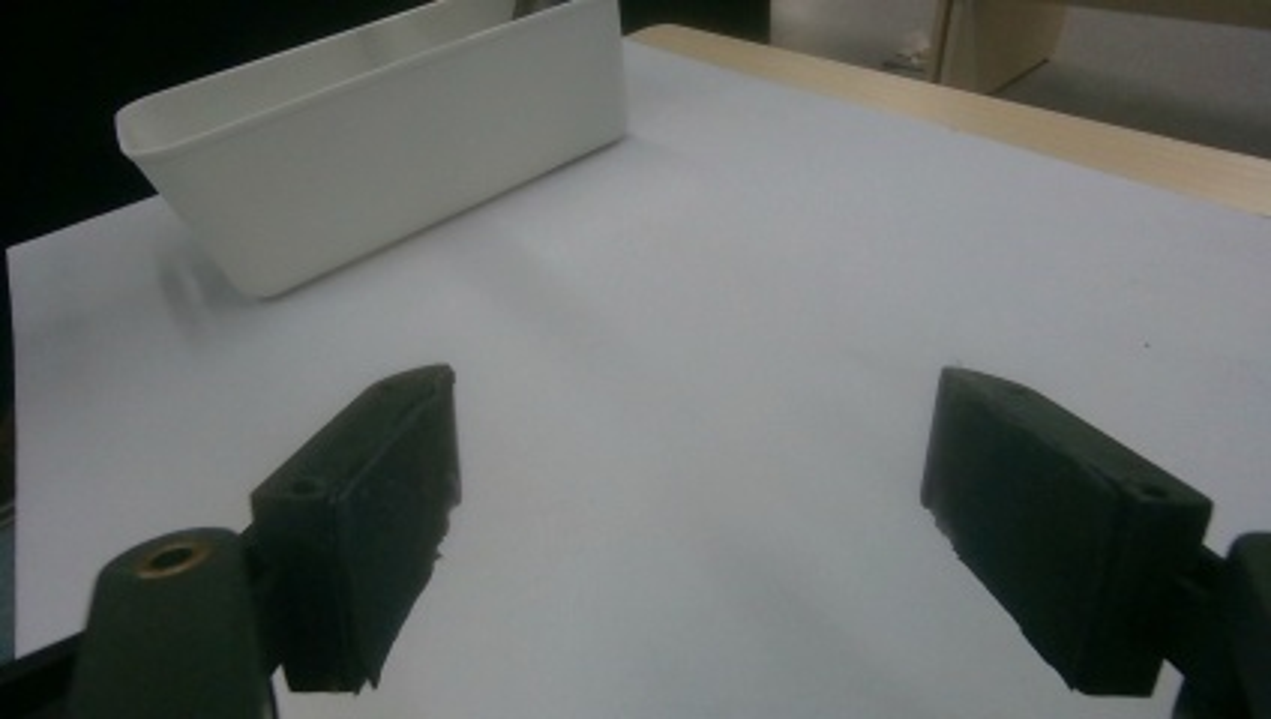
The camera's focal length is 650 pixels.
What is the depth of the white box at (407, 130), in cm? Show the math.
Physical size ≈ 26.0 cm
Edge pixels: (175, 206), (622, 61)
Size in the image = √((622 - 175)² + (206 - 61)²) = 470 px
Depth = focal length · physical size / size in the image = 650 · 26.0 / 470 = 36.0 cm
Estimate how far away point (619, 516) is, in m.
0.231
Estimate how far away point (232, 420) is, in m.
0.294
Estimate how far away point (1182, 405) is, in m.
0.229
